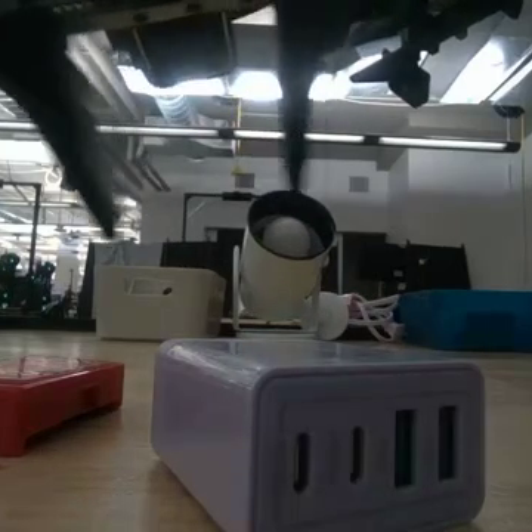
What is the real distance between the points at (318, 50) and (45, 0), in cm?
9.7
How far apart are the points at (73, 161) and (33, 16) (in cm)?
4.5
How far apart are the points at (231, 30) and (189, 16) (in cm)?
2.0
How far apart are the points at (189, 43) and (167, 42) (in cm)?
1.0
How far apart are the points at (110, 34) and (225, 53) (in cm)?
5.5
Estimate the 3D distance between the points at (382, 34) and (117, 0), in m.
0.416
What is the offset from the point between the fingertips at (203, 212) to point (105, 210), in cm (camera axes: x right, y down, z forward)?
-3.3, 0.0, -0.6
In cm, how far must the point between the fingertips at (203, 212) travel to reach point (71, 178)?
4.5
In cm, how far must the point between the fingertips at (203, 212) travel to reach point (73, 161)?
4.6
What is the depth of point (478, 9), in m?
0.549
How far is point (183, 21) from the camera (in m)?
0.221
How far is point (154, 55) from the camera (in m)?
0.236
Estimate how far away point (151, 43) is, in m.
0.229
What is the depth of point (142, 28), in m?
0.221
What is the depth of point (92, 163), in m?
0.165
